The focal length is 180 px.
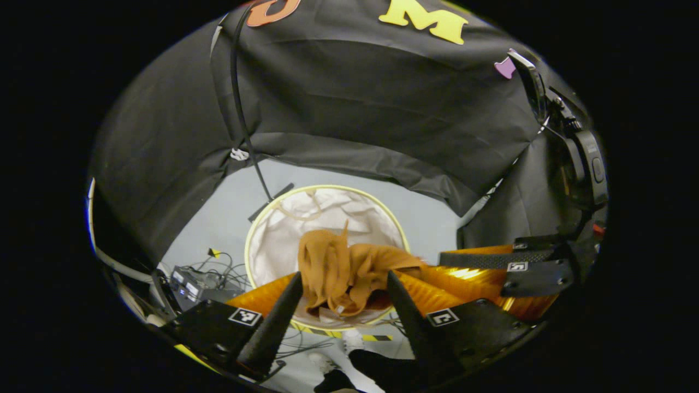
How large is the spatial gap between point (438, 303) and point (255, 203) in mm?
820

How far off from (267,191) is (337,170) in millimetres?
379

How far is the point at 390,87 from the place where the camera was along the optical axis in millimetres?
543

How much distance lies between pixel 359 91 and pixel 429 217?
769mm

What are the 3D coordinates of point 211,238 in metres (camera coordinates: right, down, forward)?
(-0.629, 0.196, 0.597)

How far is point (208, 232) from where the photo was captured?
0.608 metres

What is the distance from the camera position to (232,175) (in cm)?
78.7

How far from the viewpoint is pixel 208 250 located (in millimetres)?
565

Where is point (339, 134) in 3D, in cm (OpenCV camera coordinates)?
(-4.4, -37.5, 81.0)

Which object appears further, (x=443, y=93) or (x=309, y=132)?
(x=309, y=132)

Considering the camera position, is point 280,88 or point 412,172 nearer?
point 280,88

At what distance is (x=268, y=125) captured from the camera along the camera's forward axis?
2.529 feet

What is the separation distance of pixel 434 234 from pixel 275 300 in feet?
2.896

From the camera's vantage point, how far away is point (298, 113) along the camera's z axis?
27.51 inches

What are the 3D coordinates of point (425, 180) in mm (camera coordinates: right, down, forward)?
(423, -122, 891)

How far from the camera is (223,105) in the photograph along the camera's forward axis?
562mm

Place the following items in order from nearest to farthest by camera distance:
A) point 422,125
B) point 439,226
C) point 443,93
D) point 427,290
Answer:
point 427,290, point 443,93, point 422,125, point 439,226

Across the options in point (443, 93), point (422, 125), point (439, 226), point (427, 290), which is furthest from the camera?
point (439, 226)

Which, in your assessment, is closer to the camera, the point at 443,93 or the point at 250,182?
the point at 443,93

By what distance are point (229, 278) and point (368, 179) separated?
2.826 ft

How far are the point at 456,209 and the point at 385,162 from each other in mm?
547

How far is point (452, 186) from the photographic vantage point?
2.897 ft

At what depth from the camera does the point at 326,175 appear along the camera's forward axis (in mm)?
863
